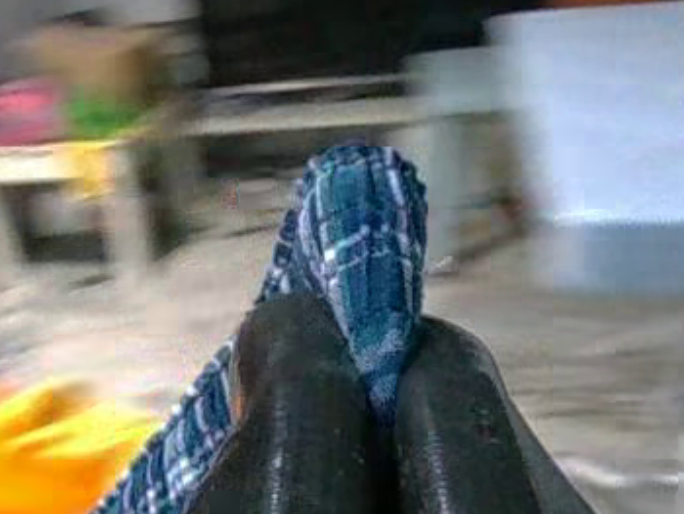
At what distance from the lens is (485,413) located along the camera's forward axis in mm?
70

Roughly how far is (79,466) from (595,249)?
0.318 meters

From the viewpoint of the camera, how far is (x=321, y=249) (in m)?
0.091

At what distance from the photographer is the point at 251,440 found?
0.066 metres

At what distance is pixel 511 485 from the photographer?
0.062 metres

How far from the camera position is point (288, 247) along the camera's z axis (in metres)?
0.102

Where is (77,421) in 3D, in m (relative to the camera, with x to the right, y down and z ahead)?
(-0.169, 0.105, 0.500)

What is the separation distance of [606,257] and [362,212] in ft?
1.195

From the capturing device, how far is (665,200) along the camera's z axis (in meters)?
0.443

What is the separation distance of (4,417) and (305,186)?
0.447 metres

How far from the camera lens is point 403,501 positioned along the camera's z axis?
65 mm

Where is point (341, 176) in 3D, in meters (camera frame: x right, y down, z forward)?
(0.000, -0.010, 0.100)

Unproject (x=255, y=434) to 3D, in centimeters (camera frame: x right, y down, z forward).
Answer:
(-0.7, 1.5, 6.7)

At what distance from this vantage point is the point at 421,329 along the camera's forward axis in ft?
0.272

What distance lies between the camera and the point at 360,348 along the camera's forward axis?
0.080m

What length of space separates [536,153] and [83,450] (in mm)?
346
